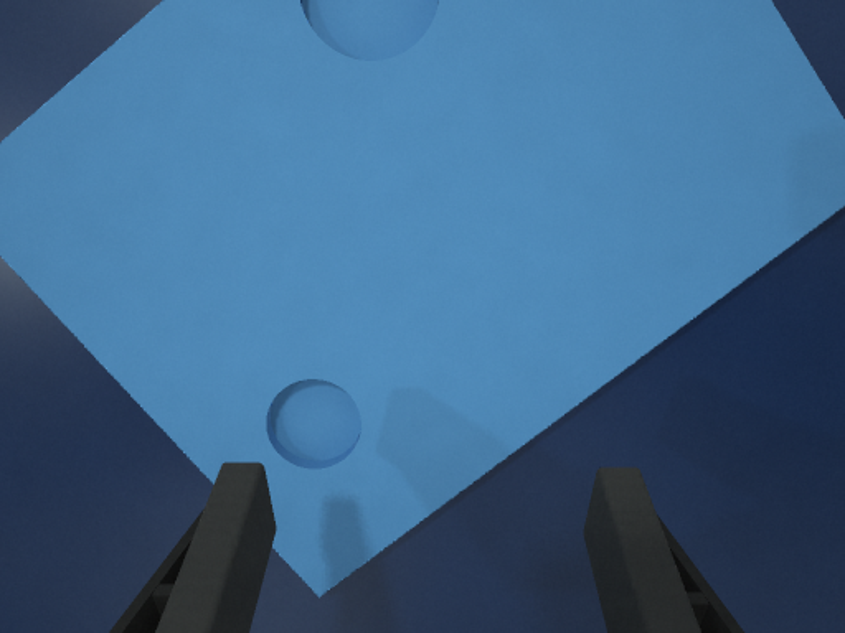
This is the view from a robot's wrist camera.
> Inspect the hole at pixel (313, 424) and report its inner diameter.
25mm
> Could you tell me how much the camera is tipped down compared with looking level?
79 deg
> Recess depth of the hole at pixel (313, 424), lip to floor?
5mm
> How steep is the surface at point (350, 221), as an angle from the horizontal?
0 deg
